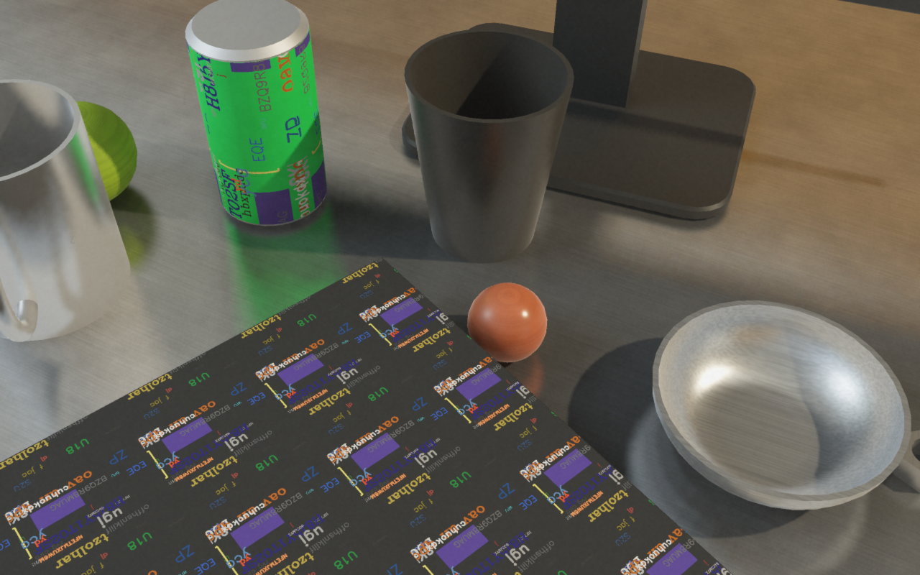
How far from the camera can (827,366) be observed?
0.483 meters

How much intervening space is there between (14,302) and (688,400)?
13.72 inches

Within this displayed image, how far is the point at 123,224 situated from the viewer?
0.576m

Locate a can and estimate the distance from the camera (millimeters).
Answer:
(259, 108), 512 millimeters

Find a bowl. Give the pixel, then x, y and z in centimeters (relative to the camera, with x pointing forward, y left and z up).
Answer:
(780, 405), at (48.1, -16.3, -6.0)

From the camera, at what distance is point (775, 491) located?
1.340ft

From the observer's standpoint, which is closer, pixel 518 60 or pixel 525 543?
pixel 525 543

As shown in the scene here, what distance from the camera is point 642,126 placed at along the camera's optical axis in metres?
0.637

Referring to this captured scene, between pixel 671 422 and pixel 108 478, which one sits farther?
pixel 671 422

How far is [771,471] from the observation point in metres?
0.453

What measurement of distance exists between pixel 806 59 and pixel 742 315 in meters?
0.316

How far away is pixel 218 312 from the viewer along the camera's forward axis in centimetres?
52.6

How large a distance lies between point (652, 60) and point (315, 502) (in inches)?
17.46

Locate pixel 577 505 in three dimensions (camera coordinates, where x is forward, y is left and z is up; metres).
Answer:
(0.395, -0.049, -0.091)

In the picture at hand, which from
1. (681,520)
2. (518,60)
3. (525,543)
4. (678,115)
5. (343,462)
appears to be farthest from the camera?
(678,115)

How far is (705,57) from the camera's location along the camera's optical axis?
0.717 meters

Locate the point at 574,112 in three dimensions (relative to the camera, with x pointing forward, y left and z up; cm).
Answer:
(64.7, -7.8, 12.0)

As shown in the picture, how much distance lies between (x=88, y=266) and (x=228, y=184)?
0.096m

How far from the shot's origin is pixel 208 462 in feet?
1.336
